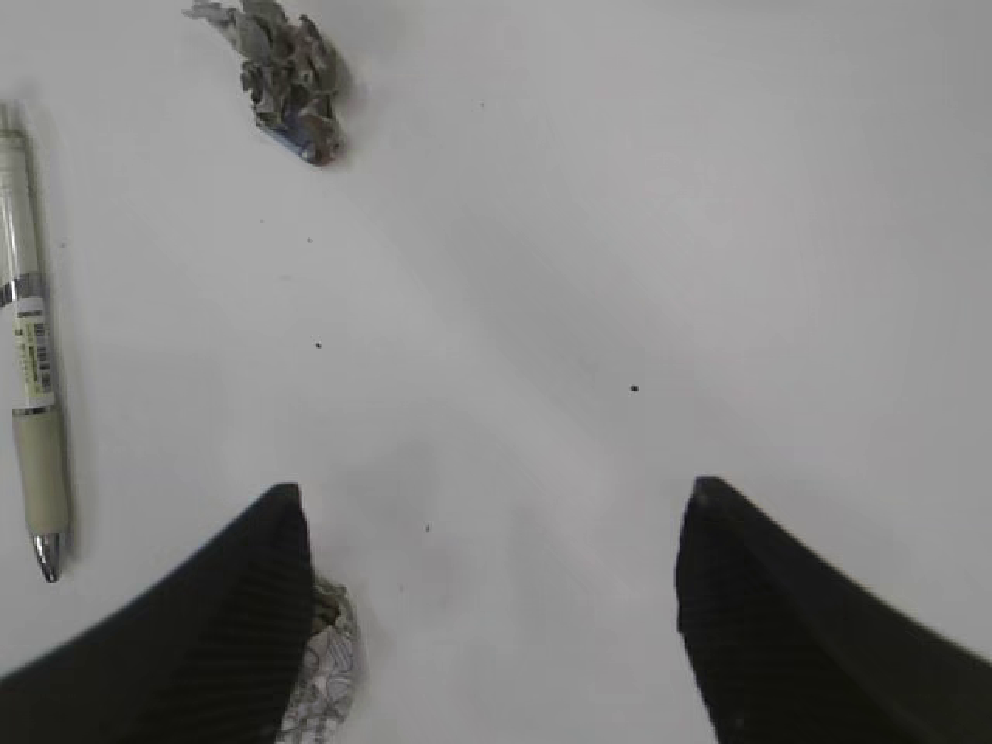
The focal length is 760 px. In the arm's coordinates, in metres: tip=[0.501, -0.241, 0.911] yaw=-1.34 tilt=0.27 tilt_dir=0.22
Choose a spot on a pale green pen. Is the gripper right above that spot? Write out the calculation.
Pale green pen: pixel (30, 347)
Spot straight below the gripper: (484, 362)
Offset right in the image ≈ -0.136 m
Offset up in the image ≈ 0.006 m
Image right, in the arm's axes = (cos(yaw), sin(yaw)) = (cos(-1.34), sin(-1.34)) = (0.229, -0.973)
Image up, in the arm's axes = (-sin(yaw), cos(yaw)) = (0.973, 0.229)
Move = offset right × image right + offset up × image up = -0.136 × (0.229, -0.973) + 0.006 × (0.973, 0.229) = (-0.025, 0.134) m
Target = tip + move = (0.501, -0.241) + (-0.025, 0.134) = (0.476, -0.107) m
Distance to move = √((-0.025)² + 0.134²) = 0.136 m
Lined up (within 0.02 m)? 0.136 ≥ 0.02, so no
